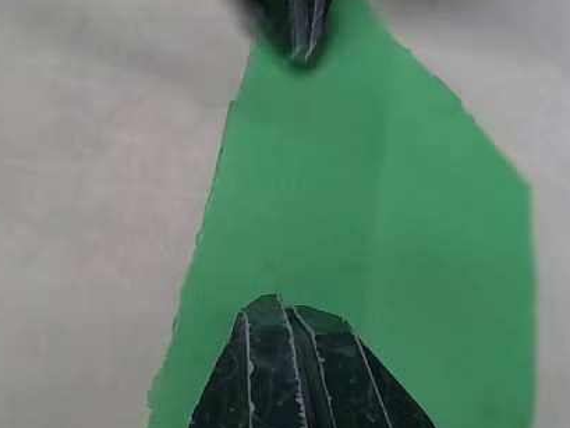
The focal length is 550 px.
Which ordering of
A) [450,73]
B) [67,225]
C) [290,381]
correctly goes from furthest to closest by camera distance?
1. [450,73]
2. [67,225]
3. [290,381]

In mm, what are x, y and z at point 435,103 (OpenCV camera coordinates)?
(37, -27, 141)

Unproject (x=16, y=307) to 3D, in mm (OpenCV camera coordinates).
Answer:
(-46, 16, 90)

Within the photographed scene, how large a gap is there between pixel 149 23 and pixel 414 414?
0.325 ft

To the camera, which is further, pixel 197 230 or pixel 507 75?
pixel 507 75

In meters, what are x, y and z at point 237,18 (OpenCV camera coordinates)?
(-0.011, -0.046, 0.132)

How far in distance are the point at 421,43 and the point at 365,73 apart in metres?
0.021

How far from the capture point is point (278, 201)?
0.369 feet

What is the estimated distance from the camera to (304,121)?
0.399ft

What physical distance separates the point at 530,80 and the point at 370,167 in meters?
0.062

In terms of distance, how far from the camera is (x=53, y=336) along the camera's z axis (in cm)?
8.9

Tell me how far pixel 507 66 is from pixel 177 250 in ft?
0.346

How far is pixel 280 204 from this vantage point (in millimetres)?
112

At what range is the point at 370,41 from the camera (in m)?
0.143

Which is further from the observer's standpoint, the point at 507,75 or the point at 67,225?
the point at 507,75

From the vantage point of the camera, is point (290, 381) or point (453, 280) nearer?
point (290, 381)

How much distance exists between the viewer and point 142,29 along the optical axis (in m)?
0.122

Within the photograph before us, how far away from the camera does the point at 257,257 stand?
0.106 metres

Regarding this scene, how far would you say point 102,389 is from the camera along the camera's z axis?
0.288ft

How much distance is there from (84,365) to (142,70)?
64mm

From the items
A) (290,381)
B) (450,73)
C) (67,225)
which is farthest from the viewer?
(450,73)

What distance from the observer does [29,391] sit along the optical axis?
0.084m

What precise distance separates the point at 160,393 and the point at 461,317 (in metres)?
0.063
